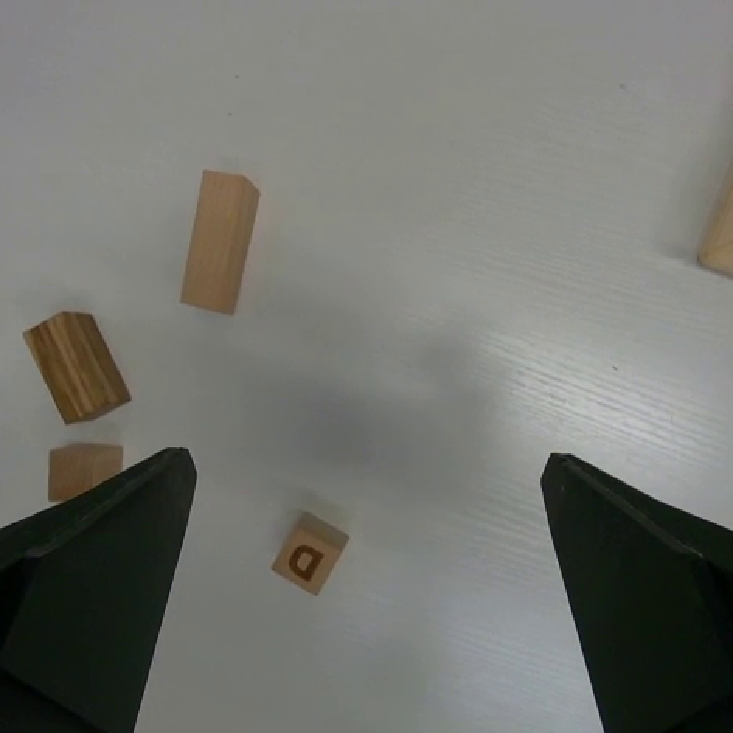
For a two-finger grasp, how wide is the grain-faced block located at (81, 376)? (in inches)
~1.5 inches

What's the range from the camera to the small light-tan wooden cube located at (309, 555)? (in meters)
~0.335 meters

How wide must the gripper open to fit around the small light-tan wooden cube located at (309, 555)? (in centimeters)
~2.9 centimeters

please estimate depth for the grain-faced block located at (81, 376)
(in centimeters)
~34.5 centimeters

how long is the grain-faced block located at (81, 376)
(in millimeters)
~61 millimeters

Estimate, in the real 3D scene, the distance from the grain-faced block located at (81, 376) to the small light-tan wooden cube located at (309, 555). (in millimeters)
~164 millimeters

